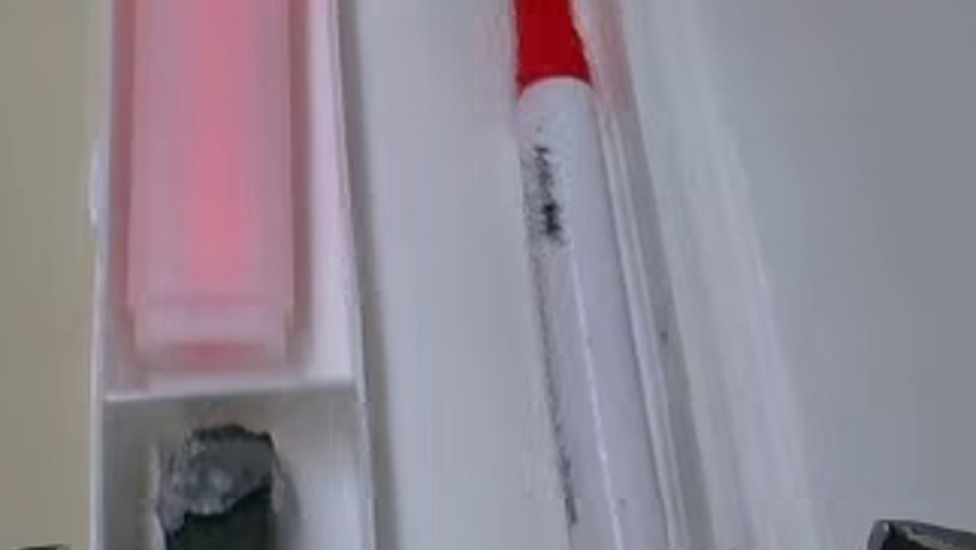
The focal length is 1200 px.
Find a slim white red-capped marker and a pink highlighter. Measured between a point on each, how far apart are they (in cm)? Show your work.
Slim white red-capped marker: at (602, 436), depth ~ 17.0 cm
Pink highlighter: at (213, 246), depth ~ 18.6 cm
Offset across the image ~ 6.4 cm
Depth offset = 18.6 - 17.0 = 1.6 cm
Total distance = sqrt(offset across the image**2 + depth offset**2) = sqrt(6.4**2 + 1.6**2) = 6.6 cm
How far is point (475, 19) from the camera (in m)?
0.205
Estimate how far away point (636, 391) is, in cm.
17.2
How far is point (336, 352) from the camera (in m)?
0.183
